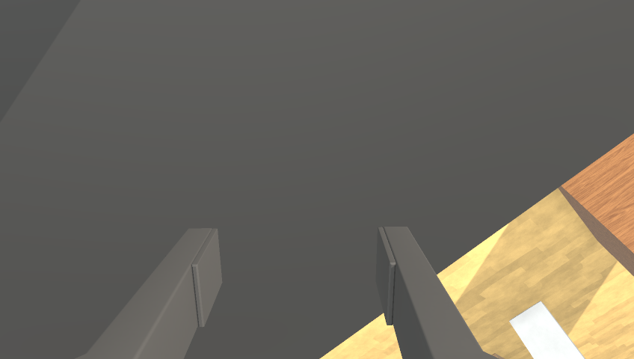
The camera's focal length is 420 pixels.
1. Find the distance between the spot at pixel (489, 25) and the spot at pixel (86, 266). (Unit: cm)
30.0 centimeters
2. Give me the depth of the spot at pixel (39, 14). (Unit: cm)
18.8 centimeters
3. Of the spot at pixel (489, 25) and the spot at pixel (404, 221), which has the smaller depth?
the spot at pixel (489, 25)
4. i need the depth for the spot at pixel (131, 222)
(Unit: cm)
27.1 centimeters
